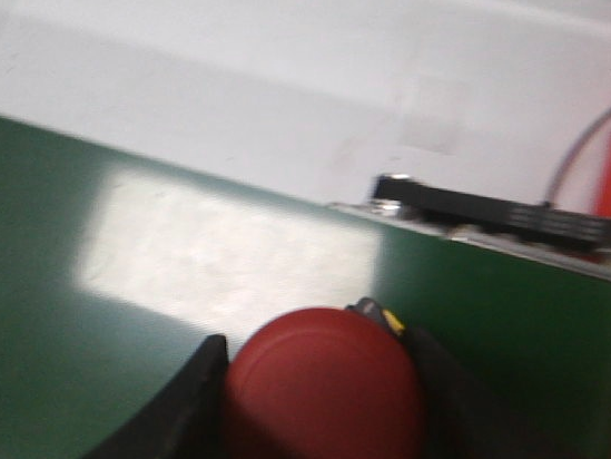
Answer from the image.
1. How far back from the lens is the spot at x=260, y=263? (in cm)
21.3 cm
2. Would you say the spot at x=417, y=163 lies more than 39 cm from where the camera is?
No
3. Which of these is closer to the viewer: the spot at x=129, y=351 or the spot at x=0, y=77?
The spot at x=129, y=351
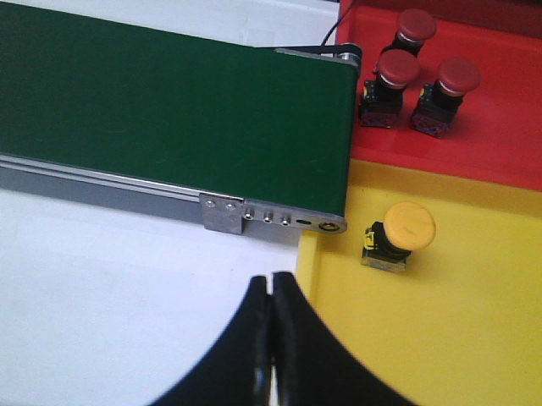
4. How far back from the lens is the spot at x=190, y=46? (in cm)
37.0 cm
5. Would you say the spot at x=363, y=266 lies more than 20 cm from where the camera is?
Yes
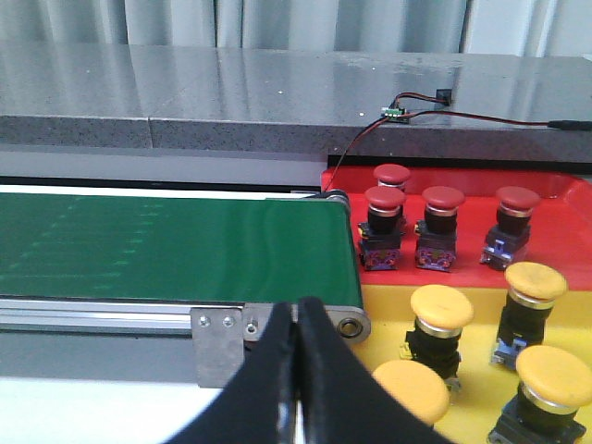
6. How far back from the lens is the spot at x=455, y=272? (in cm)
43.9 cm
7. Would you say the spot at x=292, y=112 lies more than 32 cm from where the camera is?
Yes
